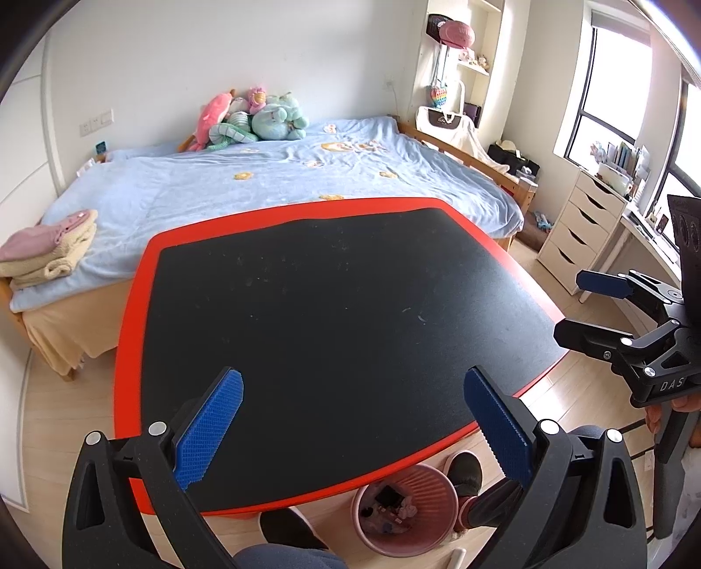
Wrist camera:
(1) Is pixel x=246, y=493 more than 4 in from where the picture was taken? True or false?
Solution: true
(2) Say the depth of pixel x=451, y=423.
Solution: The z-distance from the camera to pixel x=451, y=423 is 10.5 in.
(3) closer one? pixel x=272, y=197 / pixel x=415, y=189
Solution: Comparing pixel x=272, y=197 with pixel x=415, y=189, the nearer to the camera is pixel x=272, y=197.
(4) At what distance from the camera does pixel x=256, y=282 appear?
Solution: The z-distance from the camera to pixel x=256, y=282 is 15.2 in.
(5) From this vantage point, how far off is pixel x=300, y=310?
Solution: From the lens, pixel x=300, y=310 is about 14.1 in away.
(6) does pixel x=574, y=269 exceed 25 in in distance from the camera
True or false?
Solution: true
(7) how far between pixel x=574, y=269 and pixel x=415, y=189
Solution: Pixel x=574, y=269 and pixel x=415, y=189 sit about 46.2 in from each other.
